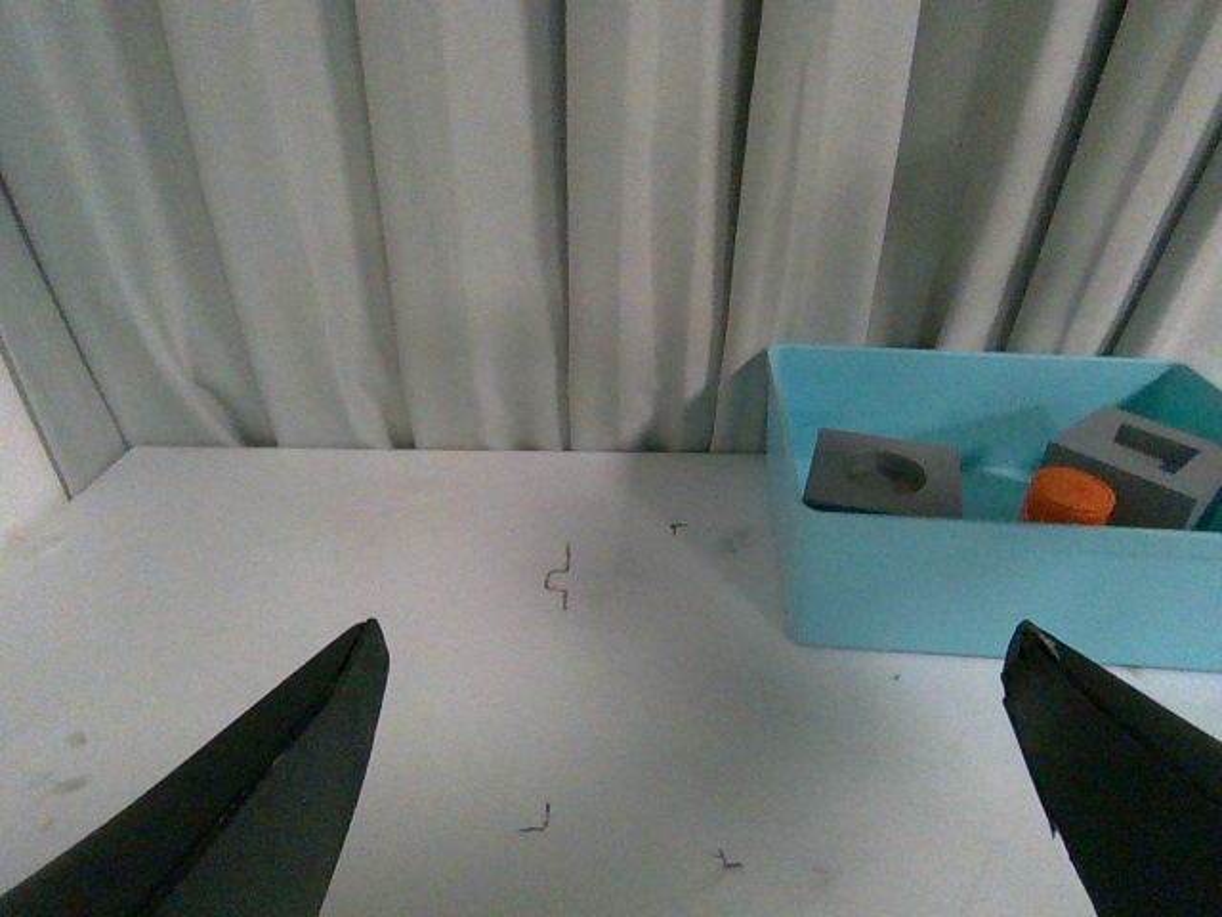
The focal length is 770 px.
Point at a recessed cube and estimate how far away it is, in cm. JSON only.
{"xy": [863, 472], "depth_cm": 48.4}
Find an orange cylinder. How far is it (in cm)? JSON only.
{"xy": [1066, 495], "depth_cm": 46.1}
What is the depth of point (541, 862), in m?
0.347
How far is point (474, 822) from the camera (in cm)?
36.4
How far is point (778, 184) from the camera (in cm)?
51.3
